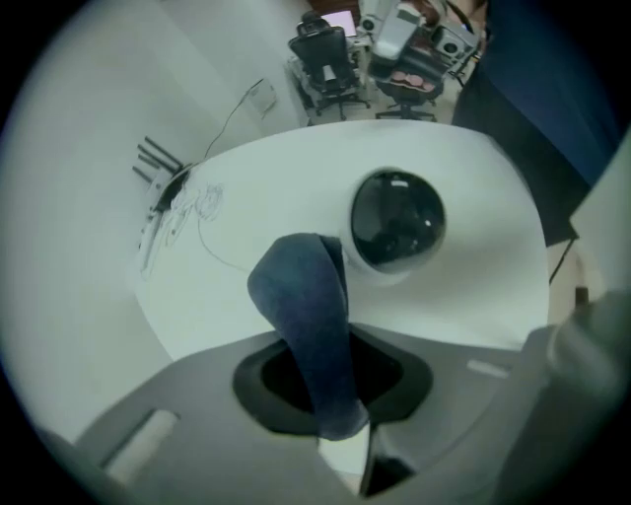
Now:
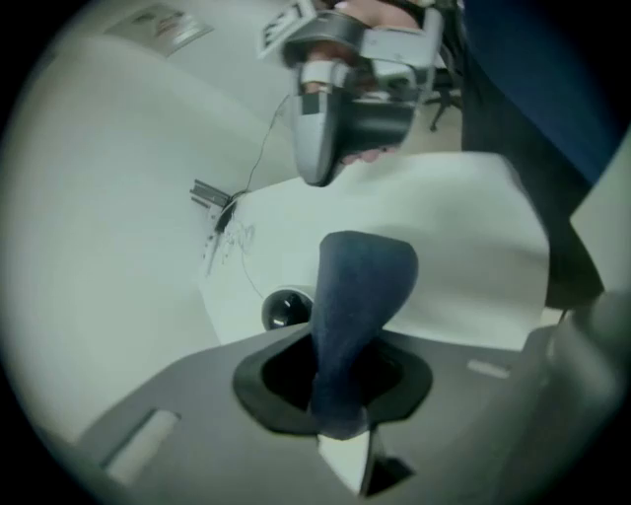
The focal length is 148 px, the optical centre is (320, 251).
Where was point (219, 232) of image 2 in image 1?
[162, 209]
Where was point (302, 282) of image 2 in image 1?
[321, 229]
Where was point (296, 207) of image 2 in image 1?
[294, 154]
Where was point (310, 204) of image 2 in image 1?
[316, 149]
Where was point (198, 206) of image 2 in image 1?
[139, 180]
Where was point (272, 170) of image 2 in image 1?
[232, 148]
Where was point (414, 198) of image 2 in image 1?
[433, 147]
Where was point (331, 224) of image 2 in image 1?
[353, 163]
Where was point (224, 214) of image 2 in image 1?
[172, 184]
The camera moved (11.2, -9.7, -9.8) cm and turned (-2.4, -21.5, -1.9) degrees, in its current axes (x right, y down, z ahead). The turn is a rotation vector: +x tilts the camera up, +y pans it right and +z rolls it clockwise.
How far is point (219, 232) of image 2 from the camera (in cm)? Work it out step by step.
In image 1: (162, 209)
Lens distortion: too large to triangulate
Depth ≈ 63.9 cm
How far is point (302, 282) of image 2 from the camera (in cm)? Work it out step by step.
In image 1: (321, 229)
Lens distortion: small
With the camera's turn undone = (321, 229) rotated by (2.4, 21.5, 1.9) degrees = (381, 222)
Parallax in x = 381 − 302 = 79 px
Pixels from centre = 381 − 320 = 61 px
Depth = (focal length × move right − pixels from centre × move ahead) / parallax = (148 × 11.2 − 61 × (-9.8)) / 79 = (1657.6 − (-597.8)) / 79 = 2255.4 / 79 = 28.5 cm
